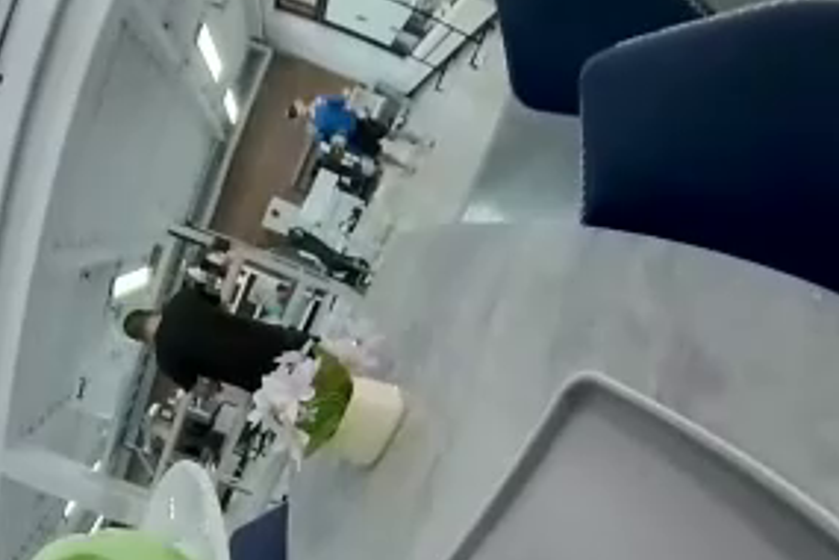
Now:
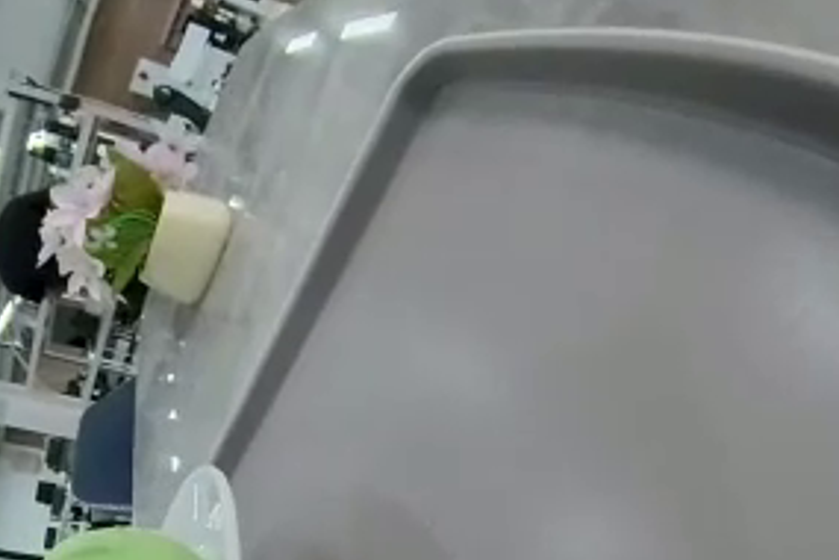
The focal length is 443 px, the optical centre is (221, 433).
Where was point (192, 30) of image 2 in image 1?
[323, 175]
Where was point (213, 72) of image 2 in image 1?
[340, 214]
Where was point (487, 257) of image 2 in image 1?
[603, 511]
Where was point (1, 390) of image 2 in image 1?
[124, 489]
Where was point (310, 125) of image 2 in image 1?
[480, 354]
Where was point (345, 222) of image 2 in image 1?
[521, 465]
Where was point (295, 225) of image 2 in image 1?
[470, 435]
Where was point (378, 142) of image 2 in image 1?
[545, 421]
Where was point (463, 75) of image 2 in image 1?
[600, 391]
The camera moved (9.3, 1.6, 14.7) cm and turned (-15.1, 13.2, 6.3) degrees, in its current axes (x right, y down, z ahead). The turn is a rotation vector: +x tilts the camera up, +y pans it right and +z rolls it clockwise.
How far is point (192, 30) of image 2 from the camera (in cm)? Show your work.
Same point in image 1: (323, 175)
Lens distortion: too large to triangulate
Depth: about 392.2 cm
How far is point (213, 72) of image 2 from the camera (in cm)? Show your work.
Same point in image 1: (340, 214)
Lens distortion: too large to triangulate
Depth: about 402.2 cm
